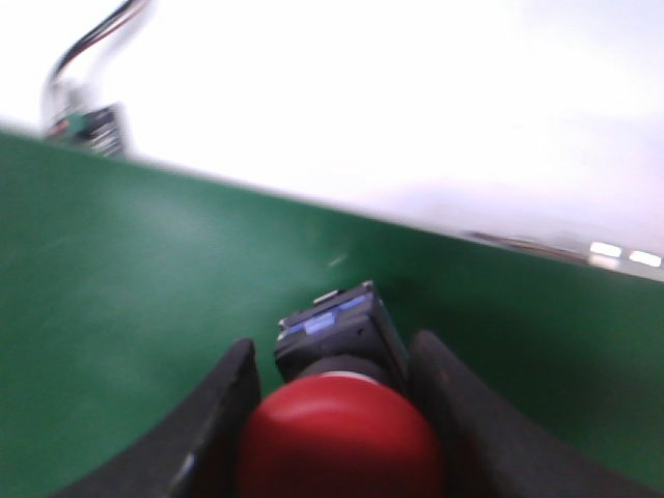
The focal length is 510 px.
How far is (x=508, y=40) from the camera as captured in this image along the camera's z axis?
0.25 m

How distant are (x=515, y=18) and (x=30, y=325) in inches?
9.95

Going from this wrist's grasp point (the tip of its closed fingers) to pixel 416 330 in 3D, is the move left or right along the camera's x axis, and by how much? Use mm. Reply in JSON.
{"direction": "right", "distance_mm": 29}

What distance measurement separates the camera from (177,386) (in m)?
0.19

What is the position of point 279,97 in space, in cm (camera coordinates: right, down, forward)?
(-2.5, -7.0, 25.7)

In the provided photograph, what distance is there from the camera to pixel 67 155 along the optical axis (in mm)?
189

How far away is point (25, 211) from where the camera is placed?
19.1 cm

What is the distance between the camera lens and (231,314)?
0.19 m

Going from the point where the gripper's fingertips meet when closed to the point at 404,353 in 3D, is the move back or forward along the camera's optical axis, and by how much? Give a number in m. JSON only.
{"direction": "forward", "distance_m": 0.024}

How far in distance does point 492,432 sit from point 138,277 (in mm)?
150

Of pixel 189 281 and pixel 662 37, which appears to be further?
pixel 662 37

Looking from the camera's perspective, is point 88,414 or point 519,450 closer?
point 519,450

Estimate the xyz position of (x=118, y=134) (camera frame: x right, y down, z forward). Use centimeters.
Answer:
(-10.7, -5.2, 26.1)

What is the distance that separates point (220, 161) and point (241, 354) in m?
0.17

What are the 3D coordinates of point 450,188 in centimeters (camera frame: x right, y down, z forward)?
(6.1, -2.4, 25.5)

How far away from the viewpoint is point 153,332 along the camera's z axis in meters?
0.19

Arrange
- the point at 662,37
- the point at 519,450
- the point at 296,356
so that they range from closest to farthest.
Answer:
the point at 519,450, the point at 296,356, the point at 662,37

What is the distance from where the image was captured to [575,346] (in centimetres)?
18.5

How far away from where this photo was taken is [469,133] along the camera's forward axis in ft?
0.83

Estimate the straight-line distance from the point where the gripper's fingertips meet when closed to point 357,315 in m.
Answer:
0.02

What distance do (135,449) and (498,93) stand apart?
23.4 cm

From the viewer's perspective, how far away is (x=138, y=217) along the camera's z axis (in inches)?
7.45

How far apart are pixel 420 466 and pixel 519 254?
11.8 centimetres

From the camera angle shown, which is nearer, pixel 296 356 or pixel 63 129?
pixel 296 356

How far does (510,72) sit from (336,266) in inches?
5.58

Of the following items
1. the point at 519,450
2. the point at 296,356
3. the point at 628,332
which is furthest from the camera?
the point at 628,332

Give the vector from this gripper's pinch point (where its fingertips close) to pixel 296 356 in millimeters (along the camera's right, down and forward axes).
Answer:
(-11, -2, 10)
